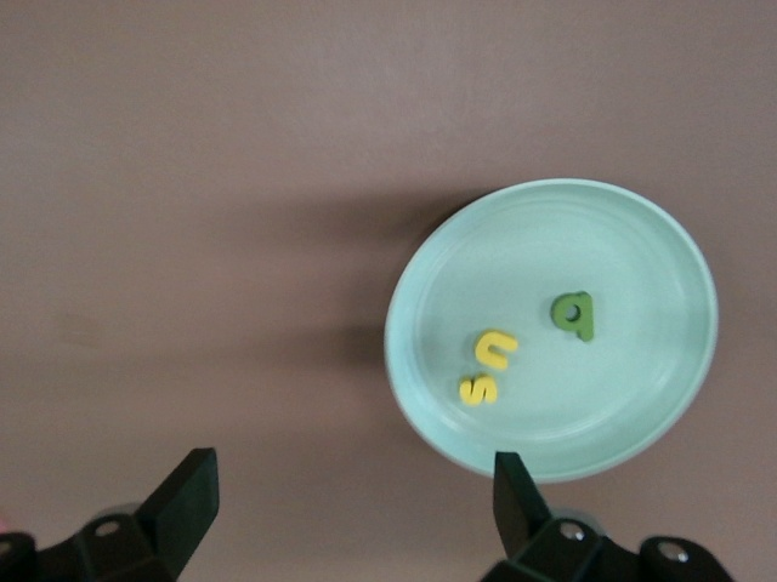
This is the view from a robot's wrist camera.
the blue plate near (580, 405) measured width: 19.6 centimetres.
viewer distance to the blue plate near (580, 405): 31.6 centimetres.
